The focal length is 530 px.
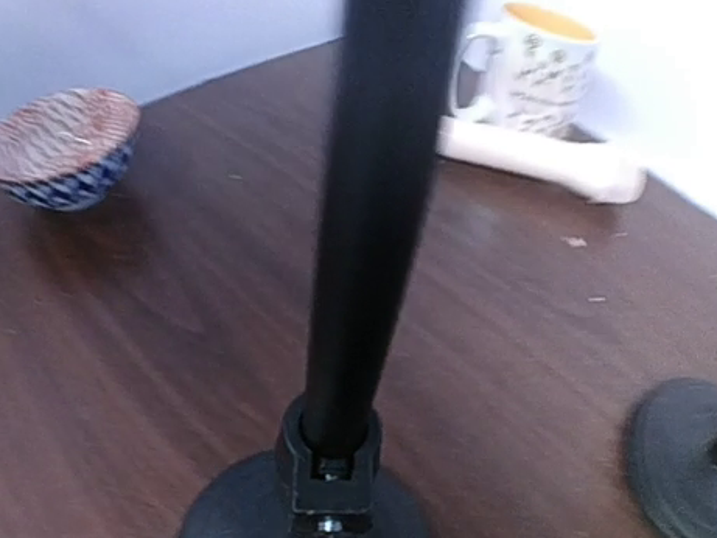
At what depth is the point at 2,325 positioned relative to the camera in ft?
0.877

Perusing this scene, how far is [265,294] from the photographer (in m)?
0.307

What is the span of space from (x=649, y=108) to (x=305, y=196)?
365 mm

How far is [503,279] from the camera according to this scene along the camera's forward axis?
0.339 meters

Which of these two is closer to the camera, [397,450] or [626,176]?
[397,450]

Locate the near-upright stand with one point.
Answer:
[356, 234]

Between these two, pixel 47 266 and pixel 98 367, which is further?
pixel 47 266

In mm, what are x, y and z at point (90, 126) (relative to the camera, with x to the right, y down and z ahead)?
(-204, -112, 361)

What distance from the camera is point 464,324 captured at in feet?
1.013

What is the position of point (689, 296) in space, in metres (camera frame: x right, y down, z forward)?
(0.255, 0.018, 0.351)

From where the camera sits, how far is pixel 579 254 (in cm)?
36.6

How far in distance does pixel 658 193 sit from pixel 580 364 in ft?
0.803

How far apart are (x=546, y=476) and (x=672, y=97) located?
1.316ft

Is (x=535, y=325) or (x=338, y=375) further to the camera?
(x=535, y=325)

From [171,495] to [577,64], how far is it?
0.398 m

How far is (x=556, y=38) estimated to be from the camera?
349 millimetres

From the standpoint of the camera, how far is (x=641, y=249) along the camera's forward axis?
1.246ft

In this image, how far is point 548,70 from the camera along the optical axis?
0.369m
